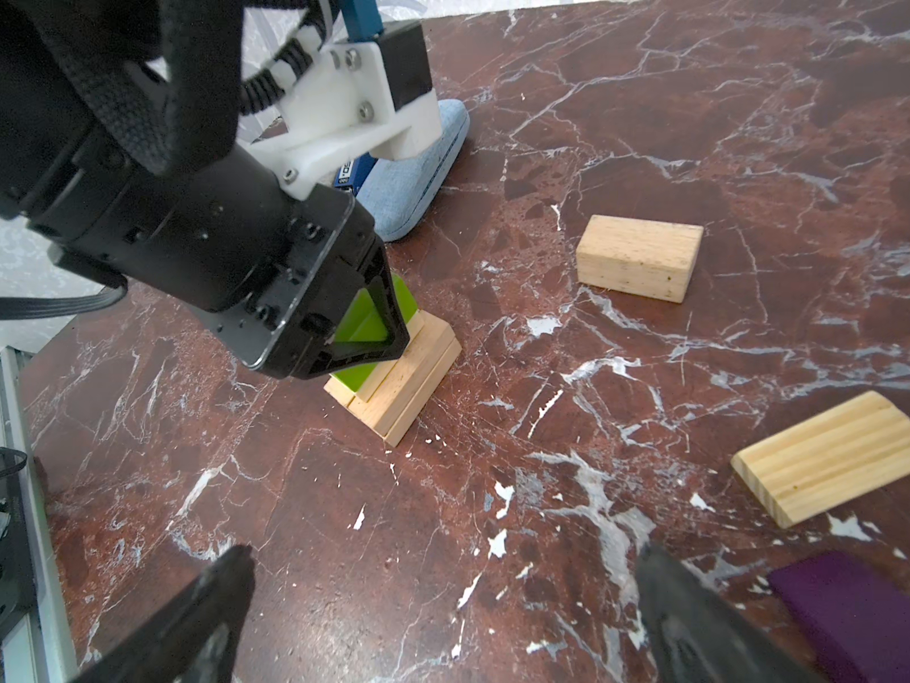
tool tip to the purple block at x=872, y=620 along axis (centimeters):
1
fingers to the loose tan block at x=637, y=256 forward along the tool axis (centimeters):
15
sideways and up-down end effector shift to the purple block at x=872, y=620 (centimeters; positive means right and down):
(+14, +5)
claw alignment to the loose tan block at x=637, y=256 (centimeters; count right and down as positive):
(+11, -3)
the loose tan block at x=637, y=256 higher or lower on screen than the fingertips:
higher
